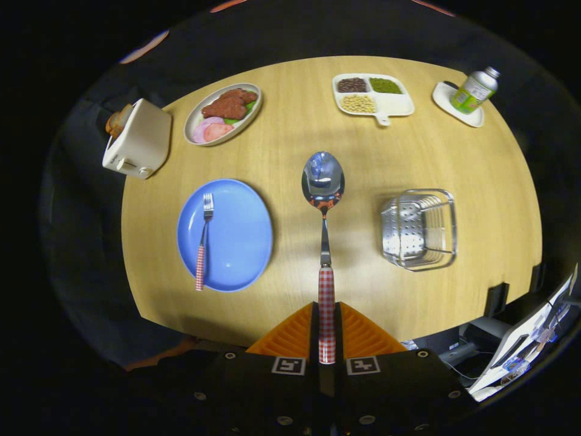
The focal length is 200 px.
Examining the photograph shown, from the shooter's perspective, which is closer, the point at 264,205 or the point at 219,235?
the point at 264,205

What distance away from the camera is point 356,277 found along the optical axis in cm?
28.5

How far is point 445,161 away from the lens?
261 millimetres

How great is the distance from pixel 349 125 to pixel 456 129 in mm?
229

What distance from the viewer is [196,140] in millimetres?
384

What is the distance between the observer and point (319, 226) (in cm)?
30.9

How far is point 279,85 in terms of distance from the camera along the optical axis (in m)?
0.37

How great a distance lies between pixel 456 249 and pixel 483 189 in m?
0.20

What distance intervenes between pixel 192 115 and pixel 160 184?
21.3 centimetres

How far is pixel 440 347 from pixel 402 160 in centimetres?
89.6

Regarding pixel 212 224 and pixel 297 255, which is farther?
pixel 212 224

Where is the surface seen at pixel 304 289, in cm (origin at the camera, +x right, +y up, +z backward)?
(2.0, -13.3, -30.6)

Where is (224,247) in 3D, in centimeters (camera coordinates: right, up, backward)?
(-12.0, -6.0, -34.2)

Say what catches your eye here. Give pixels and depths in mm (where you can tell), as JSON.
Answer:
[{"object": "white toaster", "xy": [137, 138]}, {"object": "food dish", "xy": [224, 112], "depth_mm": 362}, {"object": "small plate", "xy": [443, 96], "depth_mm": 263}, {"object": "bottle", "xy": [475, 90]}, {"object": "bean tray", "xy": [371, 95], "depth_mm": 298}]

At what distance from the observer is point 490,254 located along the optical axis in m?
0.22

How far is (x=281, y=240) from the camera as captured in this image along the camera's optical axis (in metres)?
0.32

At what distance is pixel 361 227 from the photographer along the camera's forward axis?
29.1cm

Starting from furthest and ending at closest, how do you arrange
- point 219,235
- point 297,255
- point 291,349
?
point 219,235 → point 297,255 → point 291,349
